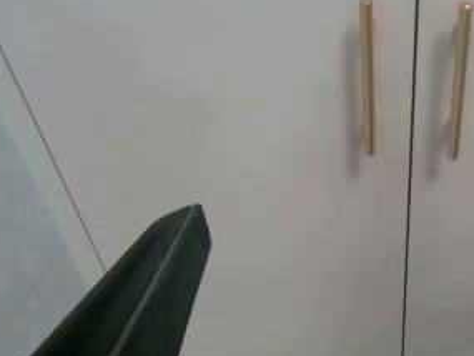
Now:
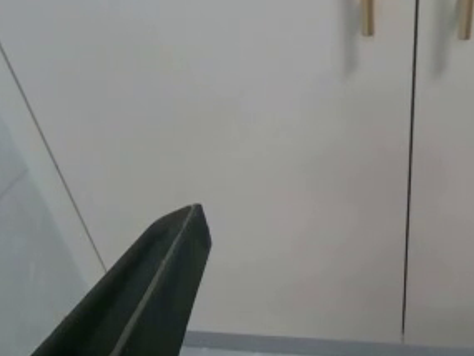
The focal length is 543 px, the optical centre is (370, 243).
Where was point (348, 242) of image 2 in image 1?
[352, 307]
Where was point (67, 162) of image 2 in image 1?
[101, 240]
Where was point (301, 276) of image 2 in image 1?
[309, 334]
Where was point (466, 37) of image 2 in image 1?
[454, 156]
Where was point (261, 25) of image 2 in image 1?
[277, 139]
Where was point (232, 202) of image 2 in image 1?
[247, 274]
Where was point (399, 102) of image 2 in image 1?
[397, 199]
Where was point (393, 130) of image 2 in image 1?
[391, 220]
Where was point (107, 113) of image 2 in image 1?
[138, 203]
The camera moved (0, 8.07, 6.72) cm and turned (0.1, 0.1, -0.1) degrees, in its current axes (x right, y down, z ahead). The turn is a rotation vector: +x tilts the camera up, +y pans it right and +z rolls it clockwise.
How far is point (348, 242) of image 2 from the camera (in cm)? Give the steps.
Match in image 1: (352, 307)
Lens distortion: small
Without the rotation = (352, 307) rotated by (-0.1, -0.1, 0.1) degrees = (351, 308)
Shift in y = 308 − 242 = 66 px
Pixels from centre = 308 − 243 = 65 px
Depth = (focal length × move down − pixels from centre × move ahead) ÷ shift = (543 × 8.07 − 65 × 6.72) ÷ 66 = (4382.01 − 436.8) ÷ 66 = 3945.21 ÷ 66 = 59.8 cm
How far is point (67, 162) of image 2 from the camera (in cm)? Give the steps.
Match in image 1: (101, 240)
Lens distortion: small
Without the rotation = (101, 240) rotated by (-0.1, -0.1, 0.1) degrees = (100, 240)
Shift in y = 240 − 162 = 78 px
Pixels from centre = 240 − 243 = -3 px
Depth = (focal length × move down − pixels from centre × move ahead) ÷ shift = (543 × 8.07 − (-3) × 6.72) ÷ 78 = (4382.01 − (-20.16)) ÷ 78 = 4402.17 ÷ 78 = 56.4 cm
